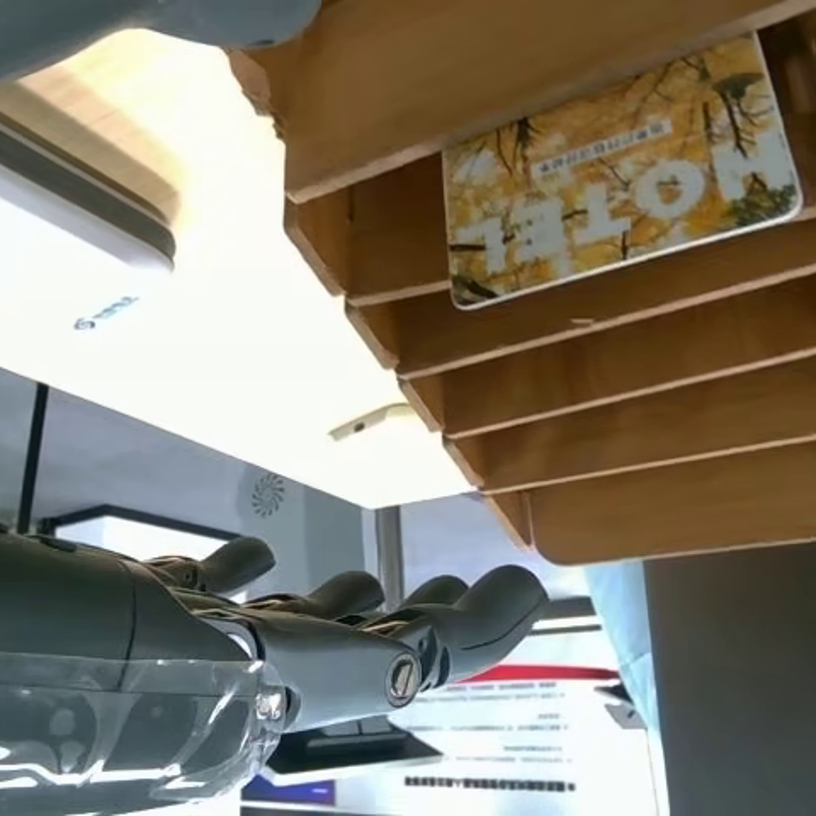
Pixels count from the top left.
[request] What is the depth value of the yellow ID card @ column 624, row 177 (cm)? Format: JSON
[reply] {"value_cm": 11.8}
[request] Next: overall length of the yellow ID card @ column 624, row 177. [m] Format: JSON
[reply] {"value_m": 0.054}
